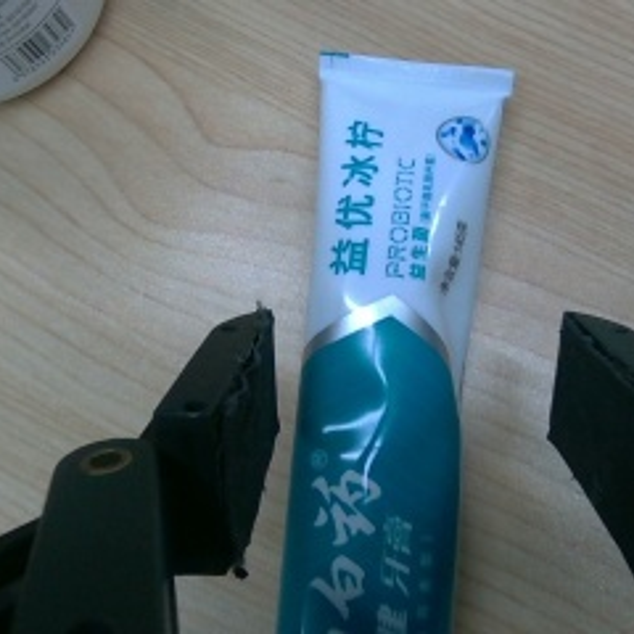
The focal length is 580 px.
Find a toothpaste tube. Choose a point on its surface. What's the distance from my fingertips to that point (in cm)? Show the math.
Where the fingertips would meet: at (411, 350), depth: about 11.2 cm
Toothpaste tube: at (410, 112), depth: about 13.0 cm
Ahead = object depth - fingertip depth = 13.0 - 11.2 = 1.8 cm
Right of the fingertips: about 0.1 cm
Down from the fingertips: about -5.3 cm
Distance = sqrt(ahead^2 + right^2 + down^2) = sqrt(1.8^2 + 0.1^2 + (-5.3)^2) = 5.6 cm
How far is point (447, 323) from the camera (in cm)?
12.0
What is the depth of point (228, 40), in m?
0.150
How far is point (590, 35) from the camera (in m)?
0.146
